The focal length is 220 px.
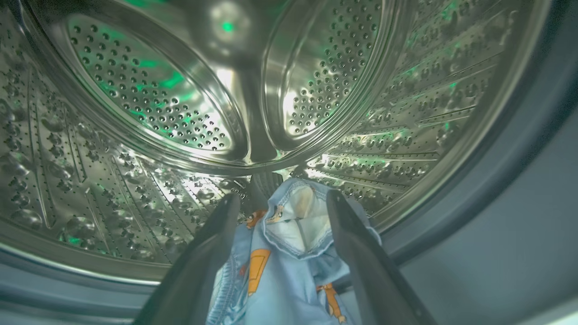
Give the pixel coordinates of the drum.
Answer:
(181, 112)

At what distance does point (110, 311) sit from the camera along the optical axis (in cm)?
15.0

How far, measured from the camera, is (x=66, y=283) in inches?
5.48

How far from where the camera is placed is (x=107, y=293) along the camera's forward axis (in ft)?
0.515

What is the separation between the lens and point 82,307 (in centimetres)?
13.9
